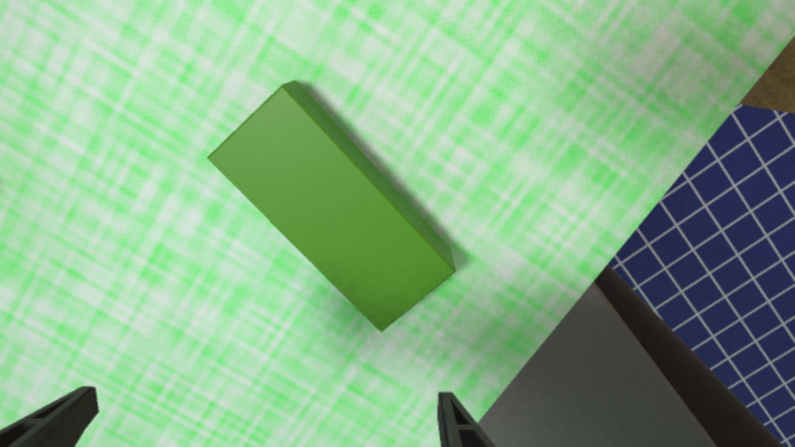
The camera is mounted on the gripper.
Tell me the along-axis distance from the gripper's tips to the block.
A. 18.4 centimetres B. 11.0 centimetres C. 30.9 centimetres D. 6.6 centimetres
B. 11.0 centimetres
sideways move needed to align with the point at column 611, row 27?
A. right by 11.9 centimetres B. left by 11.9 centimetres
A. right by 11.9 centimetres
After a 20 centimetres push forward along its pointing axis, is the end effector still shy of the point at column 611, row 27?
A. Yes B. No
B. No
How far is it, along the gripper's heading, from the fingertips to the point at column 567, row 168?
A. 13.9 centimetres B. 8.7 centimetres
A. 13.9 centimetres
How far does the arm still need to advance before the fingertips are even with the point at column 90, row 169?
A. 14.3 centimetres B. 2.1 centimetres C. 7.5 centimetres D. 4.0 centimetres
A. 14.3 centimetres
